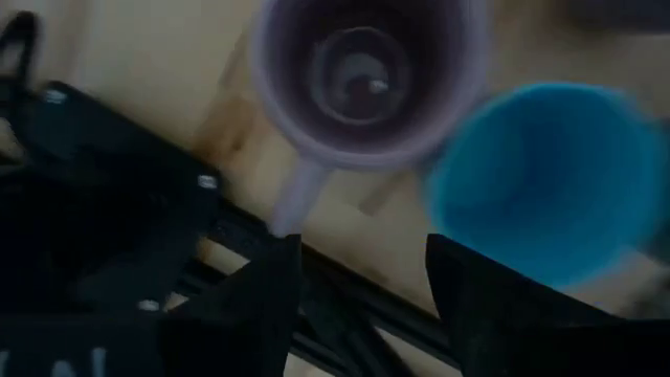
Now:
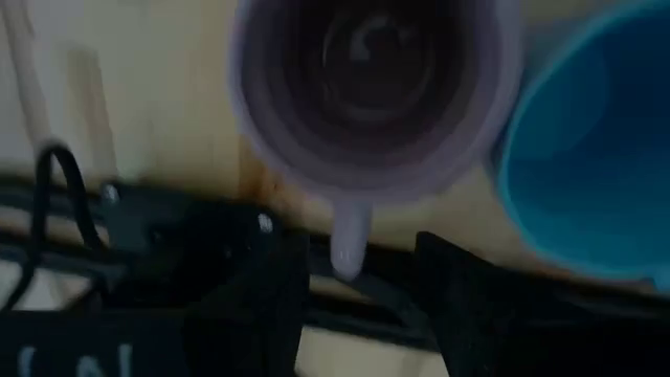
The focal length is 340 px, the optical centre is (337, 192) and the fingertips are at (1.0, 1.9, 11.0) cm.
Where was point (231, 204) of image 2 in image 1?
[180, 153]
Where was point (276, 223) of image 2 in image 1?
[219, 186]
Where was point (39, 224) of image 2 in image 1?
out of view
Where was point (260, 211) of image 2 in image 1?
[206, 170]
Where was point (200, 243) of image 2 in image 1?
[130, 180]
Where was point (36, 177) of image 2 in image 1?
out of view
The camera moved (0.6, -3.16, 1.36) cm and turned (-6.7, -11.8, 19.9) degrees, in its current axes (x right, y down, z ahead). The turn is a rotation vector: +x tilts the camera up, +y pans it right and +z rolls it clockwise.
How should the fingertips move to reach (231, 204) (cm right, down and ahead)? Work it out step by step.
Match in image 1: (180, 153)
Lens distortion: small
Without the rotation = (180, 153) rotated by (6.7, 11.8, -19.9) degrees = (246, 158)
Shift in y = 158 − 204 = -46 px
Pixels from centre = 158 − 192 = -34 px
Depth = (focal length × move down − pixels from centre × move ahead) / shift = (340 × (-3.16) − (-34) × 1.36) / (-46) = (-1074.4 − (-46.24)) / (-46) = -1028.16 / (-46) = 22.4 cm
Right of the camera = (x − centre x) × depth / focal length = (231 − 337) × 22.4 / 340 = -7.0 cm
Down from the camera = (y − centre y) × depth / focal length = (204 − 192) × 22.4 / 340 = 0.8 cm
From the fingertips = (right, down, depth) − fingertips = (-7.0, 0.8, 22.4) − (1.0, 1.9, 11.0) = (-8.0, -1.1, 11.4) cm
Would closing now pinch that exact spot? no
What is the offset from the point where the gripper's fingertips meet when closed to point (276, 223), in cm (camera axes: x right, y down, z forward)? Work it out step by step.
Match in image 1: (219, 186)
Lens distortion: small
Without the rotation = (219, 186) rotated by (6.7, 11.8, -19.9) degrees = (290, 175)
Shift in y = 175 − 223 = -48 px
Pixels from centre = 175 − 192 = -17 px
Depth = (focal length × move down − pixels from centre × move ahead) / shift = (340 × (-3.16) − (-17) × 1.36) / (-48) = (-1074.4 − (-23.12)) / (-48) = -1051.28 / (-48) = 21.9 cm
Right of the camera = (x − centre x) × depth / focal length = (276 − 337) × 21.9 / 340 = -3.9 cm
Down from the camera = (y − centre y) × depth / focal length = (223 − 192) × 21.9 / 340 = 2.0 cm
From the fingertips = (right, down, depth) − fingertips = (-3.9, 2.0, 21.9) − (1.0, 1.9, 11.0) = (-4.9, 0.1, 10.9) cm
Would closing now pinch that exact spot? no
